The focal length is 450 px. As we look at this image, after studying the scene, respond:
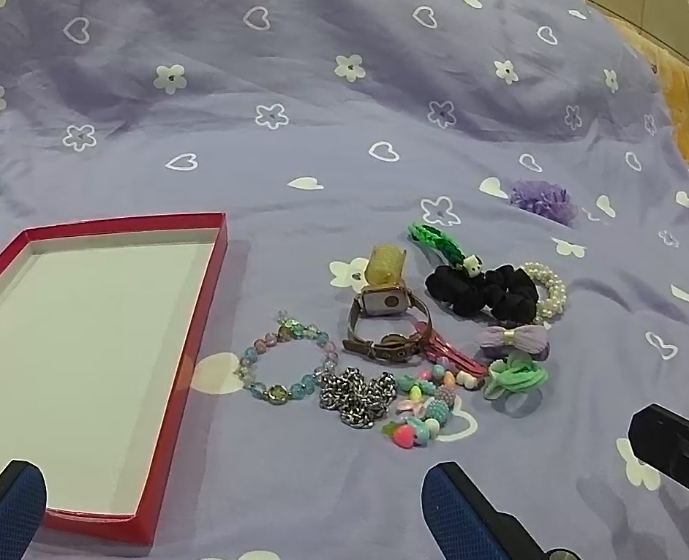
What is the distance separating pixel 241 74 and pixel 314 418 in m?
0.484

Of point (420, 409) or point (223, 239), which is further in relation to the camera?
point (223, 239)

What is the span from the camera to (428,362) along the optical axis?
0.290m

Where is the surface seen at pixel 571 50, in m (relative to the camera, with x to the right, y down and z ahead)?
(0.417, -0.401, 0.641)

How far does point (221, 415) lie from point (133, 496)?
0.223 ft

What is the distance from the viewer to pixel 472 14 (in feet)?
2.021

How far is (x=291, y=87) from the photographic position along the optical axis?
57.4 centimetres

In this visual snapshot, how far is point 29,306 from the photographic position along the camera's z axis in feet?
0.999

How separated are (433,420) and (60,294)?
0.994 feet

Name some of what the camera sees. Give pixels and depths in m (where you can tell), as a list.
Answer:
- watch (387, 316): 0.325 m
- pearl bracelet (551, 289)
- glass bead bracelet (290, 358)
- purple scrunchie (539, 196): 0.482 m
- green hair tie (513, 376)
- shallow red box (181, 360): 0.233 m

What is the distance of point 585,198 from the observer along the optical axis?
62.1cm

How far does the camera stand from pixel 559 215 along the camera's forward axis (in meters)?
0.474

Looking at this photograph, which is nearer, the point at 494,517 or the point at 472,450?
the point at 494,517

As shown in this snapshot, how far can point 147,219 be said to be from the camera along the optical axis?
38.0 centimetres

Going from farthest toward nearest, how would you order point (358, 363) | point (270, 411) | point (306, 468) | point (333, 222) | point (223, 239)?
point (333, 222), point (223, 239), point (358, 363), point (270, 411), point (306, 468)

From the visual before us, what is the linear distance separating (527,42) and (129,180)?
646 mm

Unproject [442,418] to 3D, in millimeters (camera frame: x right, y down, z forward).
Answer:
(57, 75, 241)

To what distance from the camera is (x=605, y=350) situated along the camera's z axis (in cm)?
31.2
